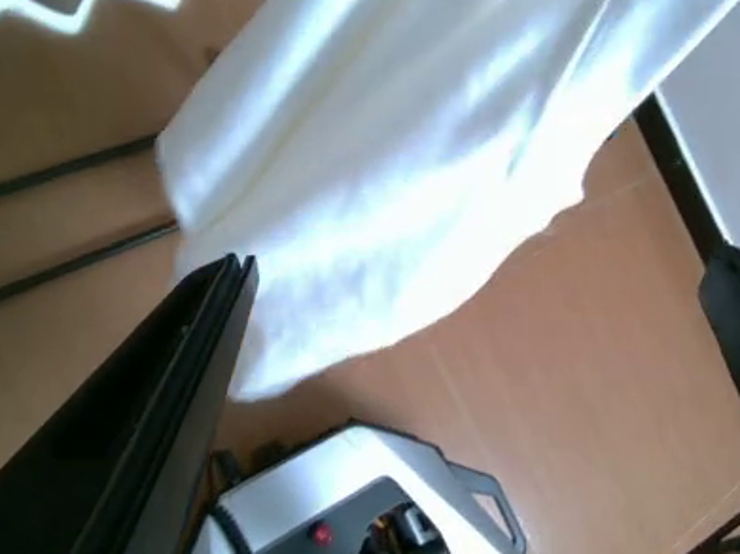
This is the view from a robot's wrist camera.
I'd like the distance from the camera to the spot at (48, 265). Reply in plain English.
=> About 110.9 cm from the camera.
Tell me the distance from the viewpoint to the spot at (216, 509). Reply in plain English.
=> The camera is 86.8 cm from the spot at (216, 509).
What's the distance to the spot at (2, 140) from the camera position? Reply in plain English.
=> 112.3 cm from the camera.
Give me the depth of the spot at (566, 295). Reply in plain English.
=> The spot at (566, 295) sits about 143.5 cm away.
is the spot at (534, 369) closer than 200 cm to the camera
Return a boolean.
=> true
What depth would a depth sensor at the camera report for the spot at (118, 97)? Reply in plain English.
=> 119.6 cm from the camera.
